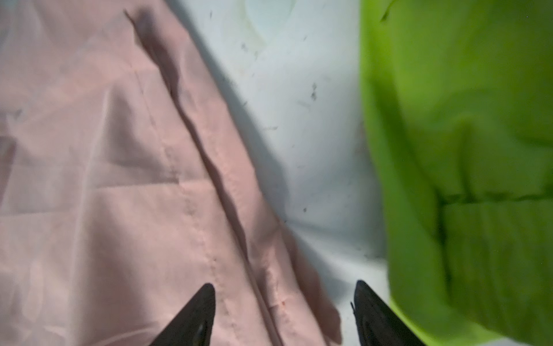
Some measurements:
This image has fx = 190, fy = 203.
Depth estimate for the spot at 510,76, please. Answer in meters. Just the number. 0.070
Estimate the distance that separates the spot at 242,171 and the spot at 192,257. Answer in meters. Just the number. 0.063
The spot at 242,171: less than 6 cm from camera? no
